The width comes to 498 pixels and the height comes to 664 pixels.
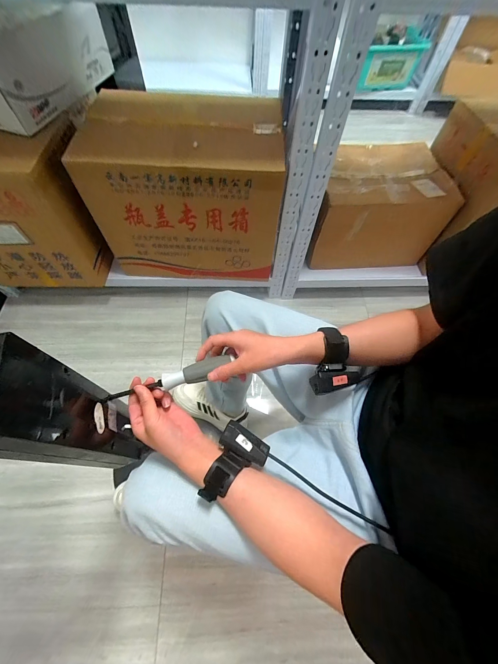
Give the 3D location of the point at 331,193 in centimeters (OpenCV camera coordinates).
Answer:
(27.1, -45.5, 90.5)

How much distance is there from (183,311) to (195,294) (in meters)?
0.097

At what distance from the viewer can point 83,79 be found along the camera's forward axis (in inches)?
37.34

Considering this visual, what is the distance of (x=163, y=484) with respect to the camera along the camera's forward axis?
391 millimetres

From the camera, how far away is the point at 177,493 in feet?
1.259

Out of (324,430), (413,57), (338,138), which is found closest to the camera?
(324,430)

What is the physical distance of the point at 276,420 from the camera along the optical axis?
1013 mm

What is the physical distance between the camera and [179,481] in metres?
0.390

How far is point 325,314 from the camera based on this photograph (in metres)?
1.249

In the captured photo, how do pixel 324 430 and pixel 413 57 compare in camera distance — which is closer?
pixel 324 430

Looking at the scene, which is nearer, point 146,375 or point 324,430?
point 324,430

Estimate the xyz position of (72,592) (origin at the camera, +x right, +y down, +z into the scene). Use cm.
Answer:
(-49.2, 72.5, 76.6)

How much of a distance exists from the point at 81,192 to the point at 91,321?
56.4 centimetres

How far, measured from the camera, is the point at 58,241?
3.009ft

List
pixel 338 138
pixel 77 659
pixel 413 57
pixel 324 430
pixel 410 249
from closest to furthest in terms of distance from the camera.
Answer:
1. pixel 324 430
2. pixel 338 138
3. pixel 77 659
4. pixel 410 249
5. pixel 413 57

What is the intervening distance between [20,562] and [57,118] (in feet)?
4.358

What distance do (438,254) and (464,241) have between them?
0.028 m

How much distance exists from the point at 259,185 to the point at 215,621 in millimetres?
1190

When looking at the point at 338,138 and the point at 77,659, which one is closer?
the point at 338,138

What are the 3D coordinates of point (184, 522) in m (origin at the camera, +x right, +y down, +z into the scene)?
(-0.087, 0.257, 0.372)

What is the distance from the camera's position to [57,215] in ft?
2.740

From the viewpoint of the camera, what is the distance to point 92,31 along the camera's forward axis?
2.936ft

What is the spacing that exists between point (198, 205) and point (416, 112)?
2.213m
